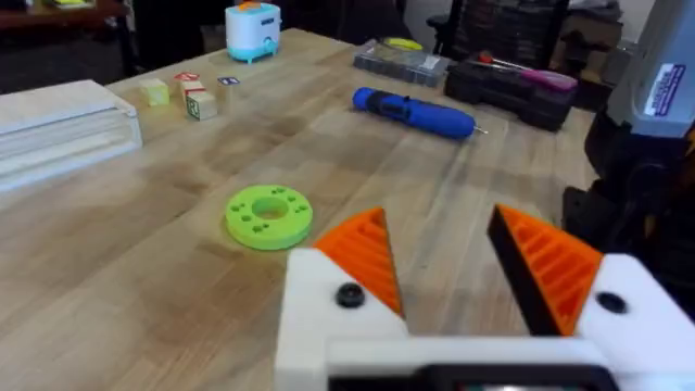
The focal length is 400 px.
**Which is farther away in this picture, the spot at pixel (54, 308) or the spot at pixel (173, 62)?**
The spot at pixel (173, 62).

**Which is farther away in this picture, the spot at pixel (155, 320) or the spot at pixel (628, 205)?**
The spot at pixel (628, 205).

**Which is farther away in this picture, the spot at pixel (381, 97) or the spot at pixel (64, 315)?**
The spot at pixel (381, 97).

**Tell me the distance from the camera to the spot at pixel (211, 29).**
2347mm.

